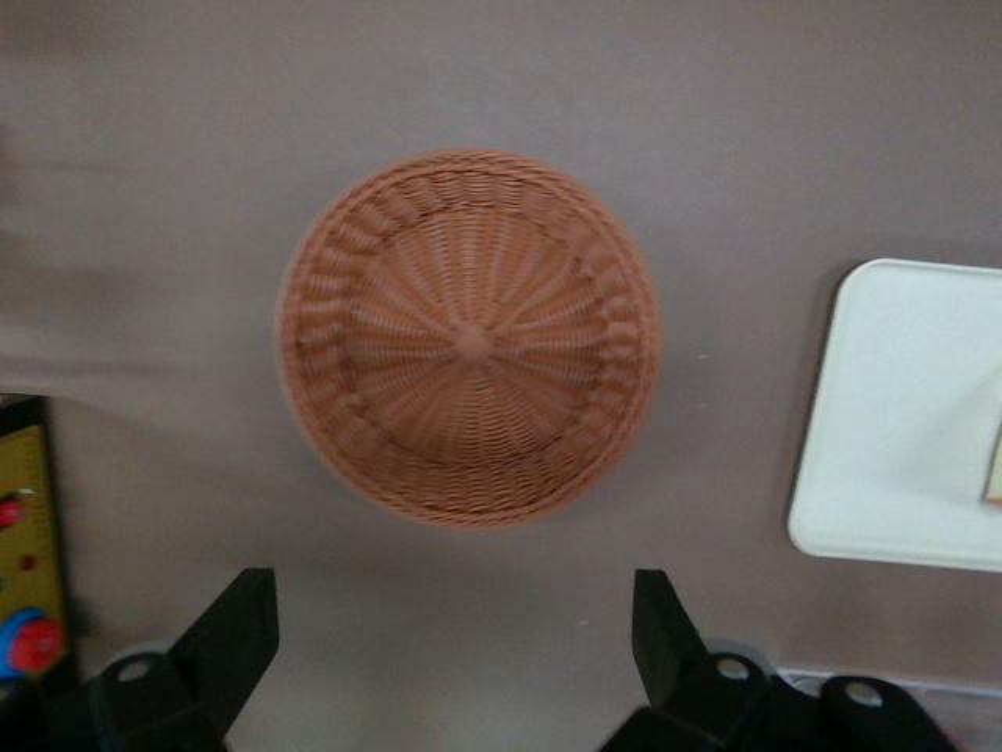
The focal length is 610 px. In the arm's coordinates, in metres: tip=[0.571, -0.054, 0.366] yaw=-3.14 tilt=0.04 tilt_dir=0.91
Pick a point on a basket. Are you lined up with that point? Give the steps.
Basket: pixel (472, 337)
Where the gripper would land: (499, 363)
Gap right in the picture ≈ -0.023 m
Gap up in the picture ≈ 0.022 m
Picture right, in the arm's axes = (cos(yaw), sin(yaw)) = (cos(-3.14), sin(-3.14)) = (-1.000, -0.002)
Picture up, in the arm's axes = (-sin(yaw), cos(yaw)) = (0.002, -1.000)
Move = gap right * picture right + gap up * picture up = -0.023 * (-1.000, -0.002) + 0.022 * (0.002, -1.000) = (0.023, -0.022) m
New position = tip + move = (0.571, -0.054) + (0.023, -0.022) = (0.594, -0.076) m
Length of the move = sqrt(0.023^2 + (-0.022)^2) = 0.032 m
Lined up (within 0.02 m)? 0.032 >= 0.02, so no
